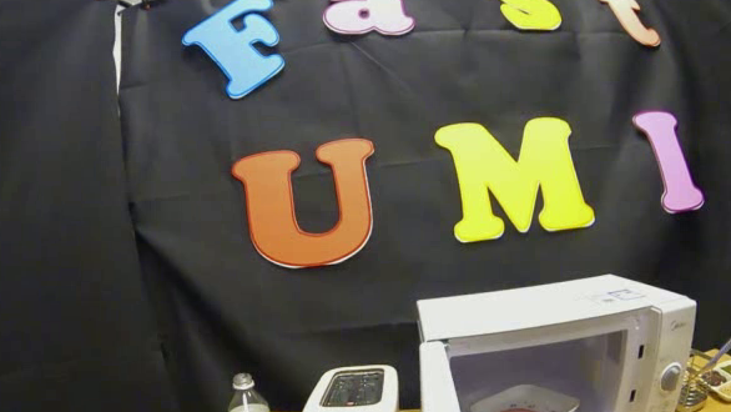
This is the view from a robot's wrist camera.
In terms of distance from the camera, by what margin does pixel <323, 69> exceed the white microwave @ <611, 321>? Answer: The depth of pixel <323, 69> minus the depth of the white microwave @ <611, 321> comes out to 45.8 centimetres.
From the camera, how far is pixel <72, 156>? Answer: The estimated depth of pixel <72, 156> from the camera is 65.2 centimetres.
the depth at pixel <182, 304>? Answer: Pixel <182, 304> has a depth from the camera of 77.6 centimetres.
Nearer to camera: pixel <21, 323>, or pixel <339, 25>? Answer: Weighing pixel <21, 323> against pixel <339, 25> for camera distance, the nearer is pixel <21, 323>.
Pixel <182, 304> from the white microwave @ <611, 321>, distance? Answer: The segment joining pixel <182, 304> and the white microwave @ <611, 321> has a length of 81.3 centimetres.
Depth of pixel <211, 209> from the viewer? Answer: The distance from the camera to pixel <211, 209> is 80.3 centimetres.
